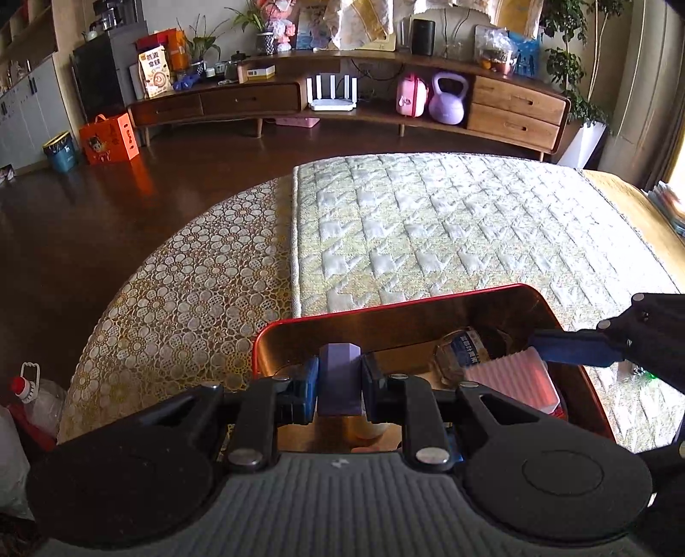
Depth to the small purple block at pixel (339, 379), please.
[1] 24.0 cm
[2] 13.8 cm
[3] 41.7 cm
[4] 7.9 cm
[2] 13.8 cm
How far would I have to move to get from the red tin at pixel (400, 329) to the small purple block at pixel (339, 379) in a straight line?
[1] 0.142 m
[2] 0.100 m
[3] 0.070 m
[3] 0.070 m
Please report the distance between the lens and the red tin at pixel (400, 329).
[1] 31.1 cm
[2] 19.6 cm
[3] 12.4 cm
[2] 19.6 cm
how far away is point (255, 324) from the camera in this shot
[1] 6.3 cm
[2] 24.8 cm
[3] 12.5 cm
[2] 24.8 cm
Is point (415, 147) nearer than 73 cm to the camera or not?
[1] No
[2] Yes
[1] No
